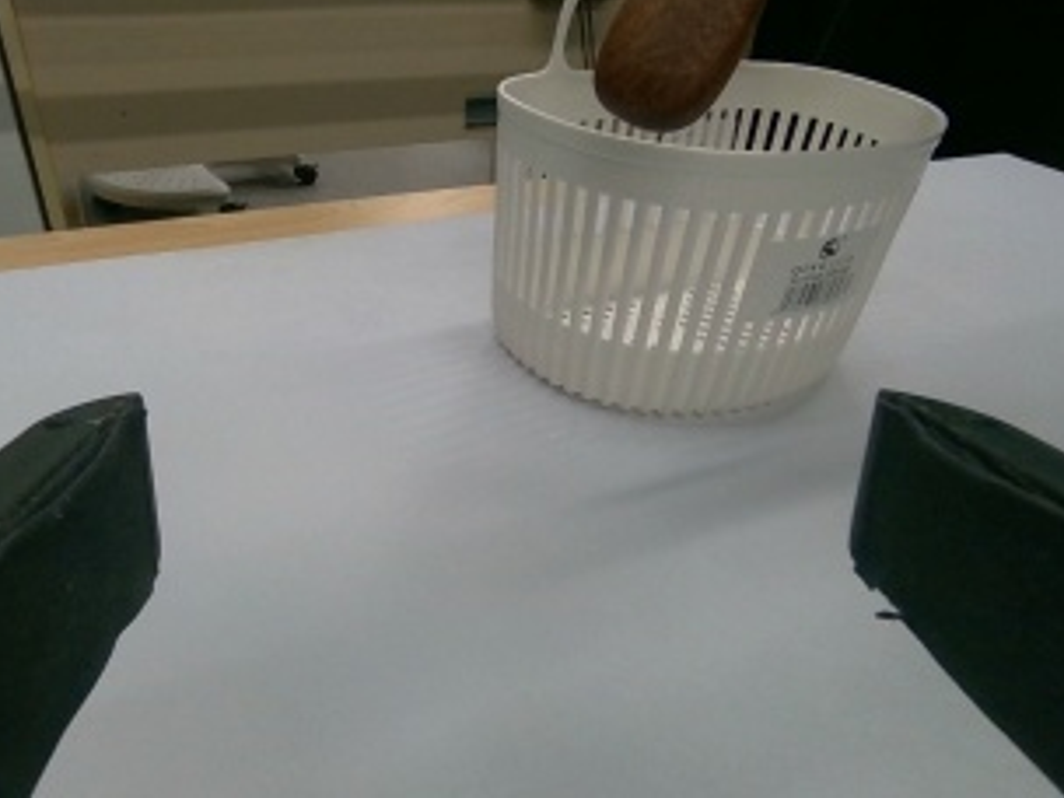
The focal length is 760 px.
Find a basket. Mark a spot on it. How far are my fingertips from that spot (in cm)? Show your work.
Where the fingertips would meet: at (485, 428), depth ≈ 11.4 cm
Basket: at (691, 243), depth ≈ 23.8 cm
Ahead = object depth − fingertip depth = 23.8 − 11.4 = 12.4 cm
Right of the fingertips ≈ 7.5 cm
Down from the fingertips ≈ -5.0 cm
Straight-line distance = √(ahead² + right² + down²) = √(12.4² + 7.5² + (-5.0)²) = 15.3 cm
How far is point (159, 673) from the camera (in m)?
0.19
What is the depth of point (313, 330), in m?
0.33
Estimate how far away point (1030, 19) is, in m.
0.95
